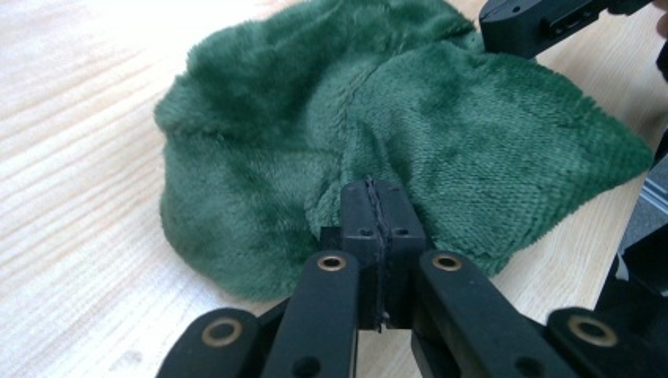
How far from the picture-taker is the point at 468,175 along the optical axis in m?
0.093

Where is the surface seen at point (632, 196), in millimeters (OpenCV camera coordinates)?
(175, 4, 199)

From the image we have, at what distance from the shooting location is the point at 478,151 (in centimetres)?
9.5

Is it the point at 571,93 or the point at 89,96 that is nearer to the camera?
the point at 571,93

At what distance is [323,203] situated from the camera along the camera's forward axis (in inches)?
4.28

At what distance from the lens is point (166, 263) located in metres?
0.140

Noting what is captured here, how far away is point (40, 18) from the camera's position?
0.615ft

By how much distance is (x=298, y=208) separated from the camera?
11.2cm

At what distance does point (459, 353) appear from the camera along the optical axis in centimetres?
5.4

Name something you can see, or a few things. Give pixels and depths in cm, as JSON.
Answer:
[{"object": "plush", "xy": [331, 134], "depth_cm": 11.8}]

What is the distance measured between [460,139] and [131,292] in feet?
0.435

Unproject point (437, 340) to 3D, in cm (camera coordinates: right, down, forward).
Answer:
(2.1, 3.1, 6.9)

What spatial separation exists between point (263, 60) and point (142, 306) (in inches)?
4.06

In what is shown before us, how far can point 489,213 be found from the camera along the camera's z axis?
0.090 m

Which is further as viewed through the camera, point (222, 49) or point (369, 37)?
point (369, 37)

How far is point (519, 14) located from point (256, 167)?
0.110 meters

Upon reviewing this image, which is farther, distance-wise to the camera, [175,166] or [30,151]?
[30,151]

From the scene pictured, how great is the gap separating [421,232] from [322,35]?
93 mm
